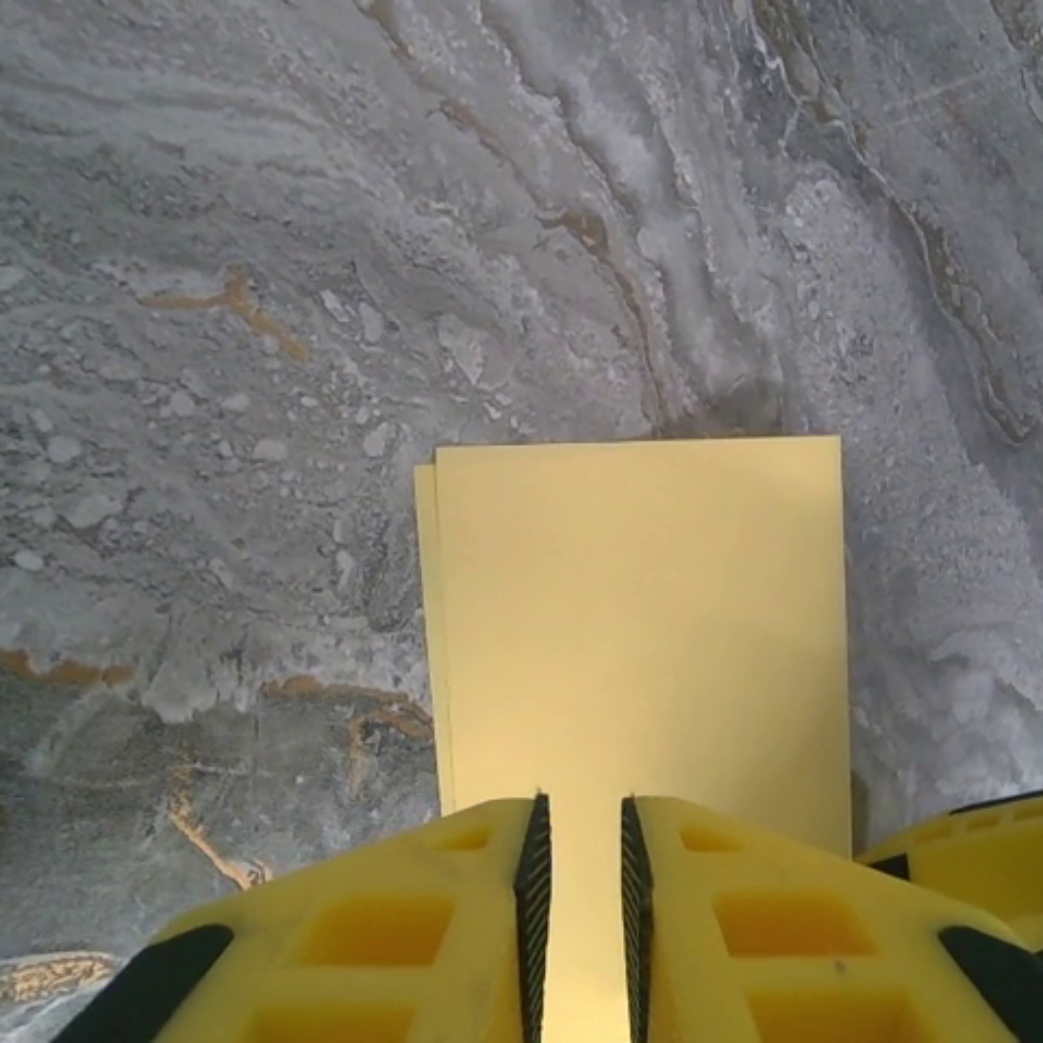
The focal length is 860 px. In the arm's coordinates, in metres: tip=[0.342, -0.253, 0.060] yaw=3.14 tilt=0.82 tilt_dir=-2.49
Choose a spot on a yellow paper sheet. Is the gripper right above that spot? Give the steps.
Yellow paper sheet: at (637, 624)
Spot straight below the gripper: (390, 760)
Error right in the image ≈ 0.044 m
Error up in the image ≈ 0.018 m
Image right, in the arm's axes = (cos(yaw), sin(yaw)) = (cos(3.14), sin(3.14)) = (-1.000, 0.002)
Image up, in the arm's axes = (-sin(yaw), cos(yaw)) = (-0.002, -1.000)
Move = error right × image right + error up × image up = 0.044 × (-1.000, 0.002) + 0.018 × (-0.002, -1.000) = (-0.044, -0.018) m
Target = tip + move = (0.342, -0.253) + (-0.044, -0.018) = (0.298, -0.271) m
Distance to move = √((-0.044)² + (-0.018)²) = 0.048 m
Lined up (within 0.02 m)? 0.048 ≥ 0.02, so no
